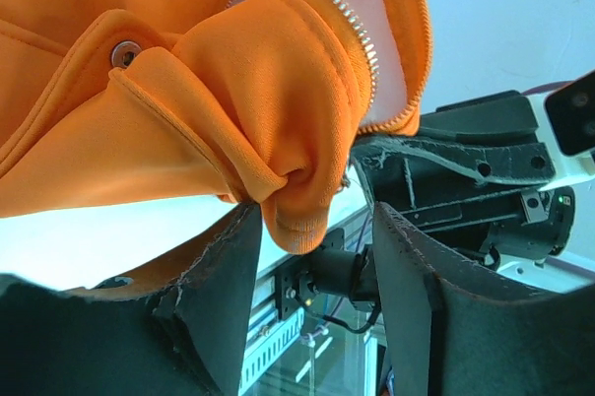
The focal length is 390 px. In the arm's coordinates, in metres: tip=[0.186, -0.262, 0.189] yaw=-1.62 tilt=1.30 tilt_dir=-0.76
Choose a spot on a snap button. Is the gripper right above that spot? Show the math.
Snap button: at (125, 52)
Where the gripper would land: (306, 209)
Offset right in the image ≈ -0.015 m
Offset up in the image ≈ 0.064 m
Image right, in the arm's axes = (cos(yaw), sin(yaw)) = (cos(-1.62), sin(-1.62)) = (-0.049, -0.999)
Image up, in the arm's axes = (-sin(yaw), cos(yaw)) = (0.999, -0.049)
Move = offset right × image right + offset up × image up = -0.015 × (-0.049, -0.999) + 0.064 × (0.999, -0.049) = (0.065, 0.012) m
New position = tip + move = (0.186, -0.262) + (0.065, 0.012) = (0.251, -0.250) m
Distance to move = √(0.065² + 0.012²) = 0.066 m
Lined up (within 0.02 m)? 0.066 ≥ 0.02, so no
